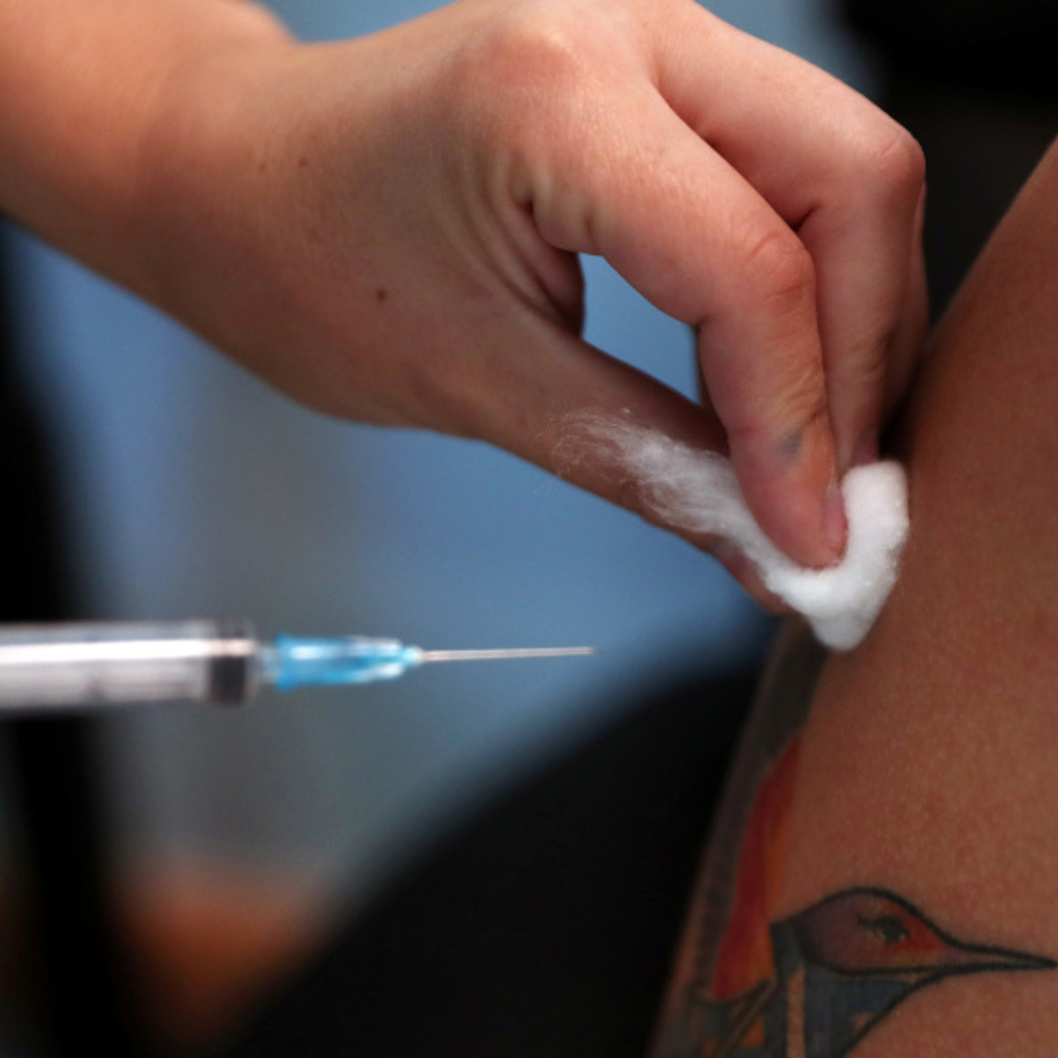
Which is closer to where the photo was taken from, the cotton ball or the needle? the cotton ball
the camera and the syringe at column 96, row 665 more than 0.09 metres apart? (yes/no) yes
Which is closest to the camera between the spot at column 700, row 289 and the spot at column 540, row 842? the spot at column 700, row 289
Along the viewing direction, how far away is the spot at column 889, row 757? 0.184 metres
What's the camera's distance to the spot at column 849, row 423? 0.185 metres
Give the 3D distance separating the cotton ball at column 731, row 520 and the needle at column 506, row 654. 0.047 metres
